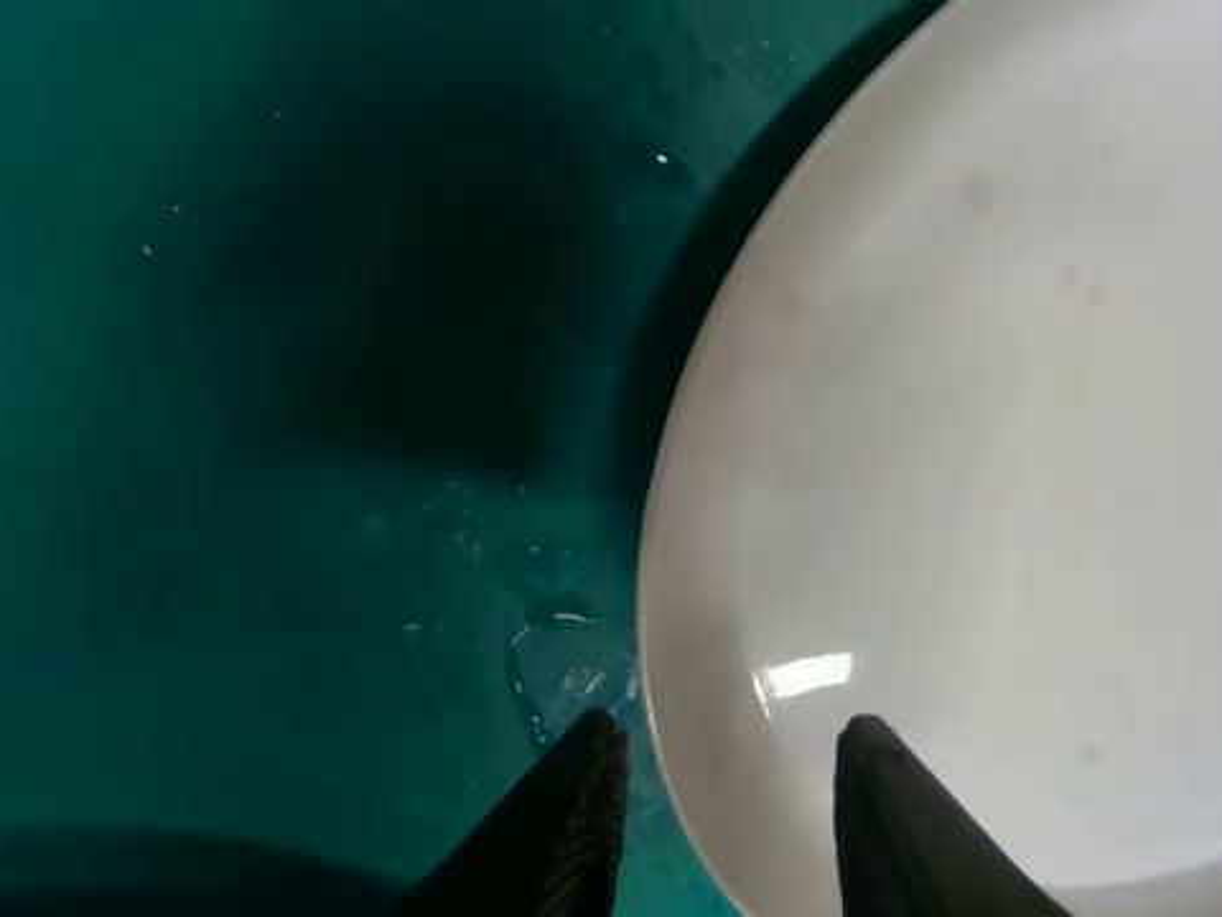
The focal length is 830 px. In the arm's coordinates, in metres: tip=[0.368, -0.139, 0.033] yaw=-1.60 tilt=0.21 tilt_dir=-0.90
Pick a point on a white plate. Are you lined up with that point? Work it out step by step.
White plate: at (986, 546)
Where the gripper would land: (695, 634)
Error right in the picture: about 0.047 m
Error up in the picture: about 0.008 m
Picture right, in the arm's axes = (cos(yaw), sin(yaw)) = (cos(-1.60), sin(-1.60)) = (-0.029, -1.000)
Picture up, in the arm's axes = (-sin(yaw), cos(yaw)) = (1.000, -0.029)
Move = error right * picture right + error up * picture up = 0.047 * (-0.029, -1.000) + 0.008 * (1.000, -0.029) = (0.007, -0.047) m
Goal = tip + move = (0.368, -0.139) + (0.007, -0.047) = (0.375, -0.186) m
Length of the move = sqrt(0.007^2 + (-0.047)^2) = 0.048 m
Lined up (within 0.02 m)? 0.048 >= 0.02, so no
